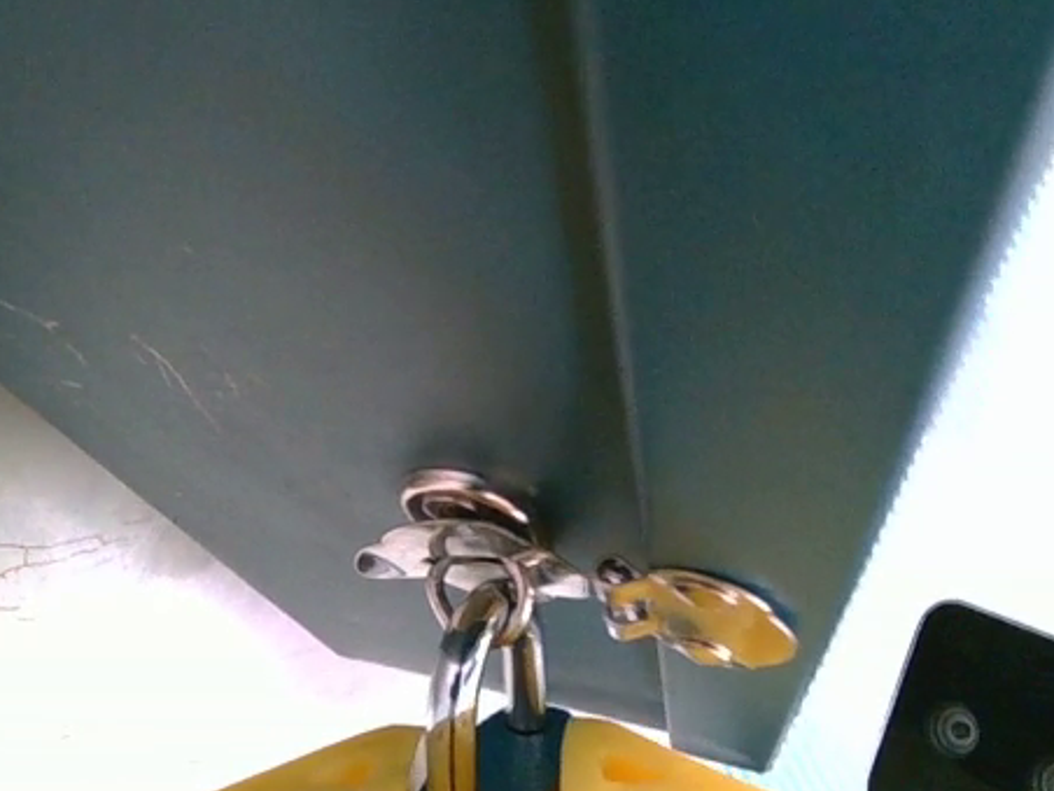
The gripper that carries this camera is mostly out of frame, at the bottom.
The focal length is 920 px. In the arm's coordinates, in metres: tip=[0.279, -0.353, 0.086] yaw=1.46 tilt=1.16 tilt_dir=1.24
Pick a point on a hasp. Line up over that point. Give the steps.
Hasp: pixel (467, 530)
Going straight down, the gripper lands at: (3, 580)
Offset right in the picture ≈ 0.007 m
Offset up in the picture ≈ 0.025 m
Picture right, in the arm's axes = (cos(yaw), sin(yaw)) = (cos(1.46), sin(1.46)) = (0.111, 0.994)
Picture up, in the arm's axes = (-sin(yaw), cos(yaw)) = (-0.994, 0.111)
Move = offset right × picture right + offset up × picture up = 0.007 × (0.111, 0.994) + 0.025 × (-0.994, 0.111) = (-0.024, 0.010) m
New position = tip + move = (0.279, -0.353) + (-0.024, 0.010) = (0.255, -0.343) m
Distance to move = √((-0.024)² + 0.010²) = 0.026 m
Lined up before the move (within 0.02 m)? 0.026 ≥ 0.02, so no
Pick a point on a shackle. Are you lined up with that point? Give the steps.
Shackle: pixel (472, 647)
Going straight down, the gripper lands at: (3, 580)
Offset right in the picture ≈ -0.004 m
Offset up in the picture ≈ 0.023 m, ignoring height (the point only appears below the landing spot because of the viewpoint)
Picture right, in the arm's axes = (cos(yaw), sin(yaw)) = (cos(1.46), sin(1.46)) = (0.111, 0.994)
Picture up, in the arm's axes = (-sin(yaw), cos(yaw)) = (-0.994, 0.111)
Move = offset right × picture right + offset up × picture up = -0.004 × (0.111, 0.994) + 0.023 × (-0.994, 0.111) = (-0.023, -0.001) m
New position = tip + move = (0.279, -0.353) + (-0.023, -0.001) = (0.256, -0.354) m
Distance to move = √((-0.023)² + (-0.001)²) = 0.023 m
Lined up (within 0.02 m)? 0.023 ≥ 0.02, so no
